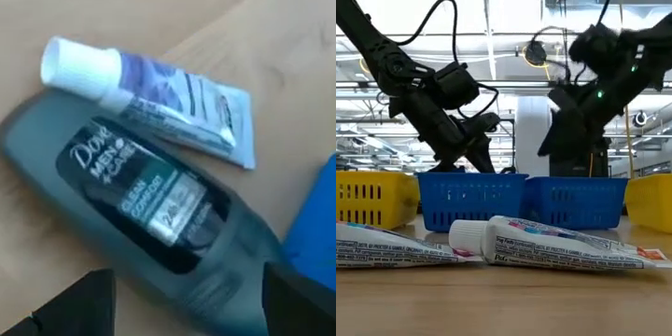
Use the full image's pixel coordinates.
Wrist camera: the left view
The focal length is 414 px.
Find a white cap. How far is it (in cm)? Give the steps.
Pixel: (79, 68)
Edge pixels: (41, 60), (117, 78)
Size in the image = sqrt((117 - 41)**2 + (78 - 60)**2) = 78 px
Actual size ~ 2.6 cm
Depth = focal length * actual size / size in the image = 414 * 2.6 / 78 = 13.8 cm
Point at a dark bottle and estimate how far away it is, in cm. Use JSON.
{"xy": [145, 232], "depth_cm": 11.9}
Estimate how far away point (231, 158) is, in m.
0.18
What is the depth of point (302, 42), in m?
0.22
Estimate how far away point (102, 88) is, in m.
0.13
